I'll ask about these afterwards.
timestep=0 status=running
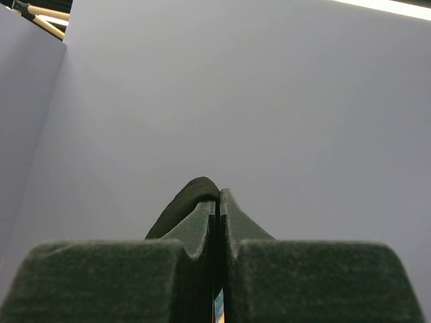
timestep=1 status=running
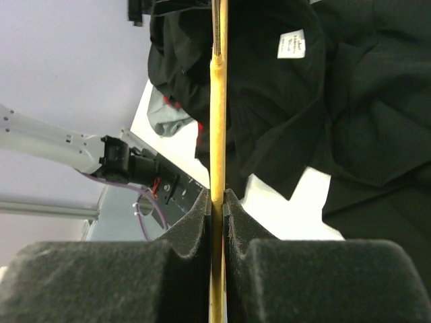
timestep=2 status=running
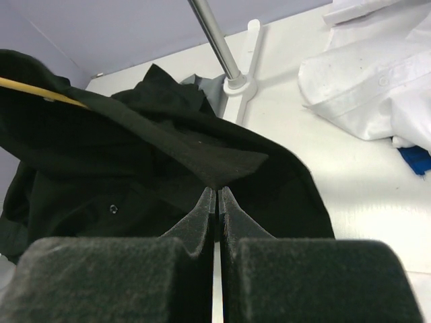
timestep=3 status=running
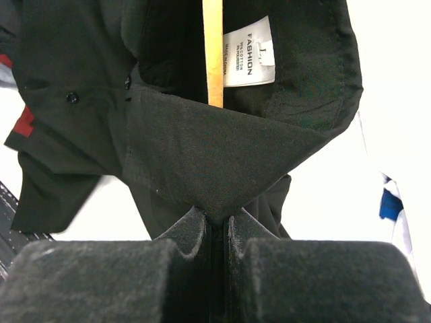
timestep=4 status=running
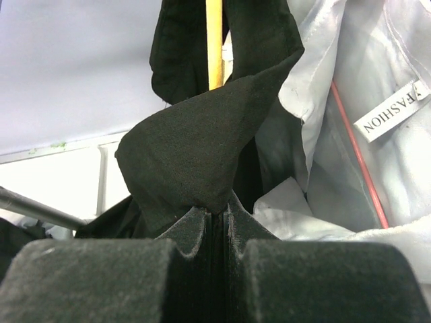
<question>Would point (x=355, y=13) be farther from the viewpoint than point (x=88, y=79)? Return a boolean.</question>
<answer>False</answer>
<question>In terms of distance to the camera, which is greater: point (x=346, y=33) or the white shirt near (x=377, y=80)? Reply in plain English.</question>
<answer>From the camera's viewpoint, the farther of point (x=346, y=33) and the white shirt near (x=377, y=80) is point (x=346, y=33).</answer>
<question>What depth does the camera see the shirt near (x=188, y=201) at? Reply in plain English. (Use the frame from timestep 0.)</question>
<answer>The distance between the lens and the shirt near (x=188, y=201) is 4.9in.</answer>
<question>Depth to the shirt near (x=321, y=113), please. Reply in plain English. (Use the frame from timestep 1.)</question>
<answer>The picture puts the shirt near (x=321, y=113) at a depth of 12.0in.</answer>
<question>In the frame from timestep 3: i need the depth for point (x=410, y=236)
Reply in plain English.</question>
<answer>From where the picture was taken, point (x=410, y=236) is about 12.3in away.</answer>
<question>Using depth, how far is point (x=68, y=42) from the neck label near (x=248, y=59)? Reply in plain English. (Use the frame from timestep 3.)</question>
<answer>Point (x=68, y=42) and the neck label near (x=248, y=59) sit about 10.5in from each other.</answer>
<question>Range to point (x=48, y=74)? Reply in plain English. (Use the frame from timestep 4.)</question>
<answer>Judging by eye, point (x=48, y=74) is 18.7in from the camera.</answer>
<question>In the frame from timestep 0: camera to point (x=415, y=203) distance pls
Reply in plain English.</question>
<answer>Relative to the camera, point (x=415, y=203) sits at a depth of 25.1in.</answer>
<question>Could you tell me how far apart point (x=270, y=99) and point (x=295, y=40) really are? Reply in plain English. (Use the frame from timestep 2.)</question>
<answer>Straight-line distance, point (x=270, y=99) to point (x=295, y=40): 5.8in.</answer>
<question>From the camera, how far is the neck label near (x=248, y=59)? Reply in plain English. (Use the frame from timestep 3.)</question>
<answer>The neck label near (x=248, y=59) has a depth from the camera of 5.5in.</answer>
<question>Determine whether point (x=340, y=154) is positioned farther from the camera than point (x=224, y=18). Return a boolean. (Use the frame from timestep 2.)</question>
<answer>False</answer>
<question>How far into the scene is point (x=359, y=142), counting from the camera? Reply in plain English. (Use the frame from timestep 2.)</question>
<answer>Seen from the camera, point (x=359, y=142) lies at a depth of 13.5in.</answer>
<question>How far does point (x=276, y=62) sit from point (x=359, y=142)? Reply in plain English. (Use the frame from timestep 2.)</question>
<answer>Measured point to point, point (x=359, y=142) and point (x=276, y=62) are 9.3in apart.</answer>
